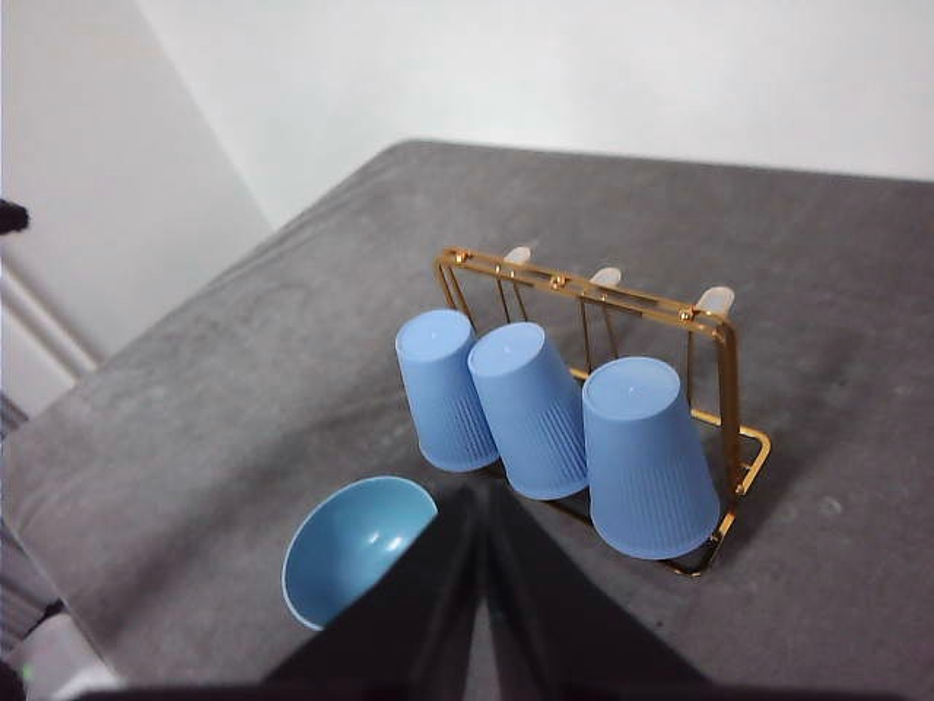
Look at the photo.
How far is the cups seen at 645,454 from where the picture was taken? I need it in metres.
0.368
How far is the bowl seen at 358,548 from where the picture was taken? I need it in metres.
0.515
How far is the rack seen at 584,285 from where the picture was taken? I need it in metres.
0.418
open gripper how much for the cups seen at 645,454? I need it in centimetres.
6.9
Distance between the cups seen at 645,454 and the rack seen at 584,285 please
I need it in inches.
4.5
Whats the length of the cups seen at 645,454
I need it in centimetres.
12.5
